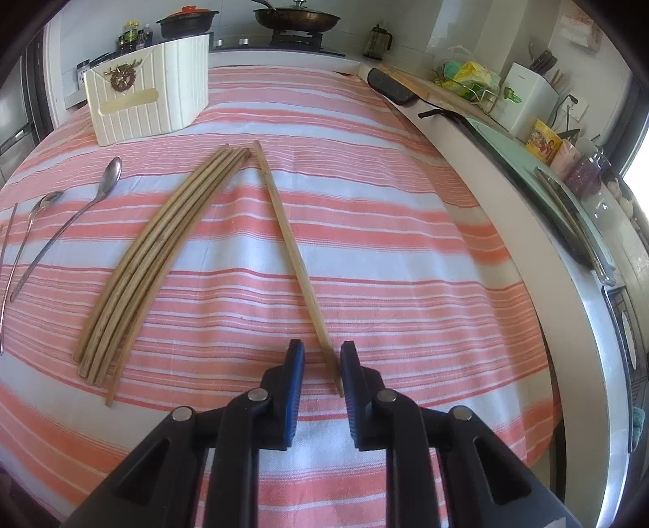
(1) From where the camera sits, does the surface at column 201, row 243 lie nearer than the cream holder near column 148, row 99? Return a boolean.
Solution: true
(2) Depth reading at the surface at column 357, row 359, in centimeters? Number only.
Solution: 10.2
(3) Could you tell me how far apart the surface at column 464, row 175 and the cream holder near column 148, row 99 really are, in centimeters? Number only.
Solution: 39.1
(4) Report the depth value at the surface at column 269, row 432. (Unit: centimeters) Number only.
Solution: 6.3
(5) Looking at this photo, what's the depth of the surface at column 271, row 445, in centimeters? Number only.
Solution: 6.1
